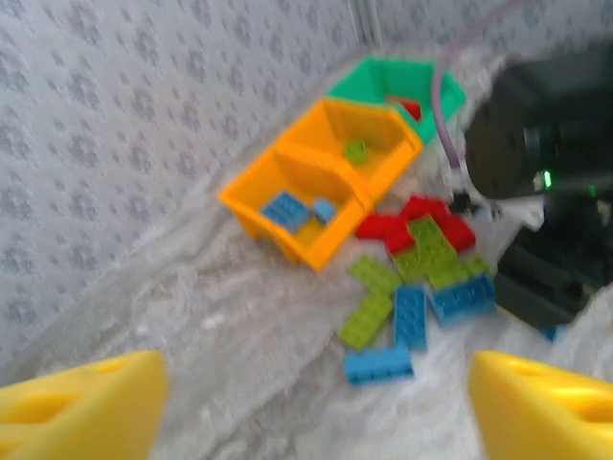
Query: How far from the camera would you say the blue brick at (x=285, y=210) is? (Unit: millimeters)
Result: The estimated depth of the blue brick at (x=285, y=210) from the camera is 535 mm.
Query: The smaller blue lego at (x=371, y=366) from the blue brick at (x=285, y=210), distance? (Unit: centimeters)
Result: The smaller blue lego at (x=371, y=366) and the blue brick at (x=285, y=210) are 25.7 cm apart.
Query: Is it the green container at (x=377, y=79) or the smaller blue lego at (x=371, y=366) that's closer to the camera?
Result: In this photo, of the green container at (x=377, y=79) and the smaller blue lego at (x=371, y=366), the one closer to the camera is the smaller blue lego.
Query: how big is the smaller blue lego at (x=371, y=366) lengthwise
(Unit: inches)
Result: Based on the photo, the length of the smaller blue lego at (x=371, y=366) is estimated at 2.5 in.
